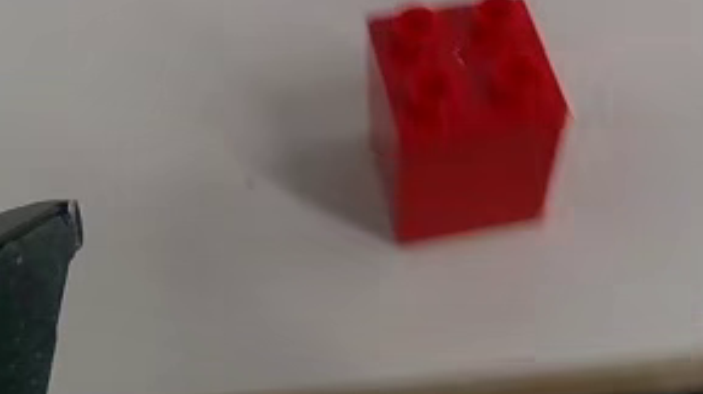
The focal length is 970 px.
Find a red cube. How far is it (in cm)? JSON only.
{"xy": [465, 113], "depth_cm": 16.3}
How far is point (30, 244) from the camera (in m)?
0.09
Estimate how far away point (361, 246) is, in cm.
18.8
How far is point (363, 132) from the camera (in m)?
0.20
